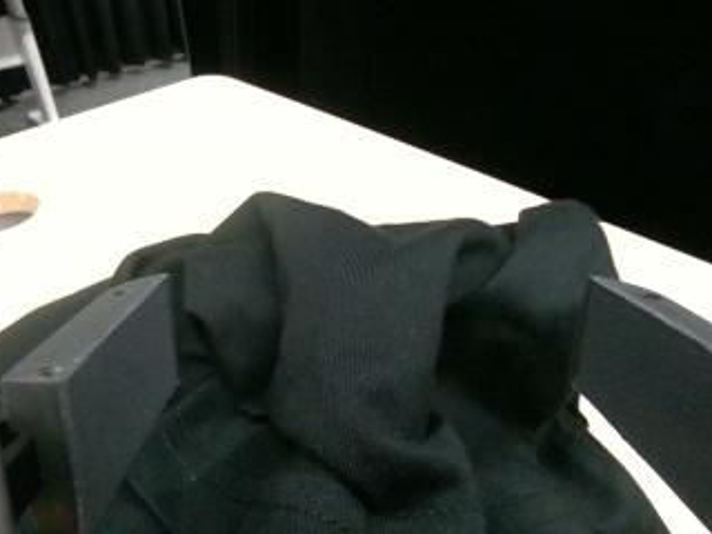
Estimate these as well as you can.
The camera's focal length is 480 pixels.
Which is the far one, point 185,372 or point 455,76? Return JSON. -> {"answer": "point 455,76"}
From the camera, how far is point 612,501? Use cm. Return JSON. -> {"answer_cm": 15.2}
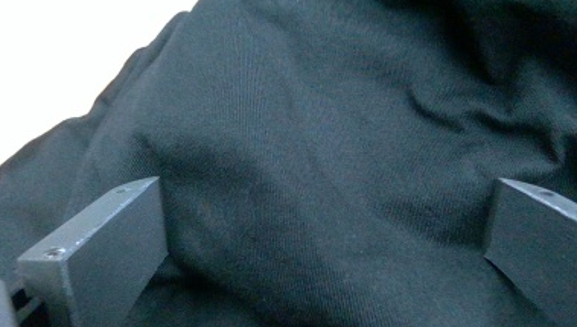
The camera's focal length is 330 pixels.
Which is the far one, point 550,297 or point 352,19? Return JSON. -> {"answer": "point 352,19"}
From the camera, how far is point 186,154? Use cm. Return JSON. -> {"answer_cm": 8.8}
